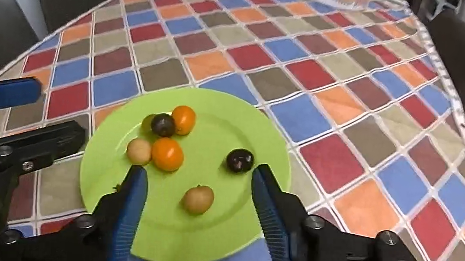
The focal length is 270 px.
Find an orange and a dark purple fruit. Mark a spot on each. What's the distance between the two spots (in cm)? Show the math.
Orange: at (168, 155), depth ≈ 26.5 cm
Dark purple fruit: at (239, 160), depth ≈ 26.1 cm
Offset in the image plane ≈ 7.2 cm
Depth offset = 26.5 - 26.1 = 0.4 cm
Total distance = sqrt(offset in the image plane^2 + depth offset^2) = sqrt(7.2^2 + 0.4^2) = 7.2 cm
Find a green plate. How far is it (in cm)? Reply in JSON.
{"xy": [170, 237], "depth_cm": 21.4}
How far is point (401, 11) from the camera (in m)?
0.680
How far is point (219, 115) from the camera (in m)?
0.326
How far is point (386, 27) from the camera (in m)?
0.567
